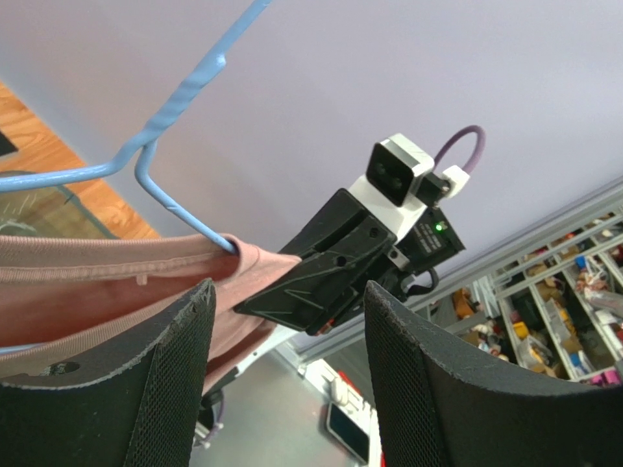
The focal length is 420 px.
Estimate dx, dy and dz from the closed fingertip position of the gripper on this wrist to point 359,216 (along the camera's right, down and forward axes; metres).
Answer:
(0.043, -0.033, 0.167)

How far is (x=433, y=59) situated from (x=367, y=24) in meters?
0.112

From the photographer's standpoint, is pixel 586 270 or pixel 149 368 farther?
pixel 586 270

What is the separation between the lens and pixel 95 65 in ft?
2.416

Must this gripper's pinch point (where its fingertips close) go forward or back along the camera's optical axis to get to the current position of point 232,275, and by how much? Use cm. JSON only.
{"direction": "forward", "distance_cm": 7.0}

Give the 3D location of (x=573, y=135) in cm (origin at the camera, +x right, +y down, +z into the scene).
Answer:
(39.8, -14.9, 65.7)

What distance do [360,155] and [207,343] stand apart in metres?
0.636

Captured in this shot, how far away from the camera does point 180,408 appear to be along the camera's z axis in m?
0.100

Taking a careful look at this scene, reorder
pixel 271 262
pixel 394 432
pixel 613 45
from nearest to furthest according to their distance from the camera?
pixel 394 432 < pixel 271 262 < pixel 613 45

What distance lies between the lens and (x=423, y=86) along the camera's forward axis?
66.0 centimetres

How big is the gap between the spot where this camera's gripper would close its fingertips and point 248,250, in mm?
74

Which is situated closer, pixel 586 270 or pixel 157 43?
pixel 157 43

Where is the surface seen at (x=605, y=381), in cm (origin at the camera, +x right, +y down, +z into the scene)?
(251.7, 127.5, 369.6)

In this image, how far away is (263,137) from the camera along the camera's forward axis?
2.446ft

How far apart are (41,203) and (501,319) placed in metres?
5.141

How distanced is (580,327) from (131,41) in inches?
193.82

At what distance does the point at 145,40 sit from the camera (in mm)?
700

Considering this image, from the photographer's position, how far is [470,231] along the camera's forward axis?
763 millimetres

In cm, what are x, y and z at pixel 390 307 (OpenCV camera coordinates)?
(2.2, 2.1, 11.8)

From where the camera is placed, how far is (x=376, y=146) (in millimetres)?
317

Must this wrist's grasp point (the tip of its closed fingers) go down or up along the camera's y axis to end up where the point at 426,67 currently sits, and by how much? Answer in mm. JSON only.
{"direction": "up", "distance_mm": 272}

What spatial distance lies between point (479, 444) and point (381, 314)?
60 millimetres

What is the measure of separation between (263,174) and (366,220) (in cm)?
49.9

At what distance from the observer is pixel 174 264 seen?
0.201 metres

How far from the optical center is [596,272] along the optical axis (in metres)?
4.631

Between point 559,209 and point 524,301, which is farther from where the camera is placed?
point 524,301

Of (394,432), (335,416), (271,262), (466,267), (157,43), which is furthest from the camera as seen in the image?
(335,416)
